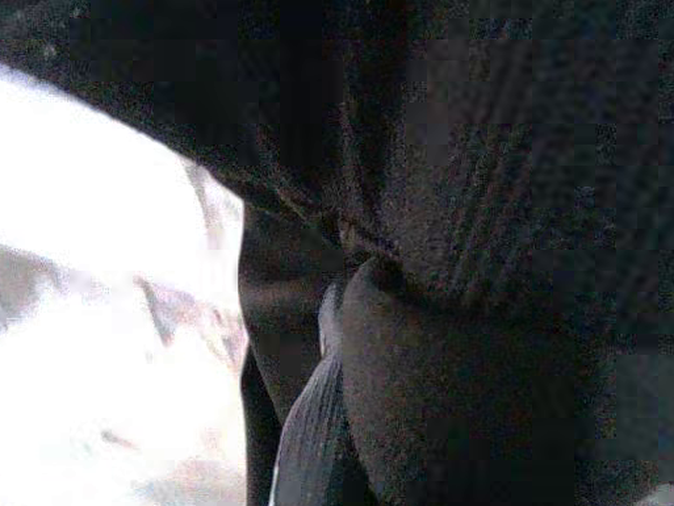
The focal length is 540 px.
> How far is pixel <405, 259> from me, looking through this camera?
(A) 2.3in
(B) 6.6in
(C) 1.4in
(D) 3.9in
A
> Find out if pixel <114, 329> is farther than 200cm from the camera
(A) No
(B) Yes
A
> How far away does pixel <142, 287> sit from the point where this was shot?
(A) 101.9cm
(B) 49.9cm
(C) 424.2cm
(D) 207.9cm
A
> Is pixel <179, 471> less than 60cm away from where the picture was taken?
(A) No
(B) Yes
A
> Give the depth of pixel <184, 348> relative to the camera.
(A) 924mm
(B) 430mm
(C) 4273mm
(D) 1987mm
A
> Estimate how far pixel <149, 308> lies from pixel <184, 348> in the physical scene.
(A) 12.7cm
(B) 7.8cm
A
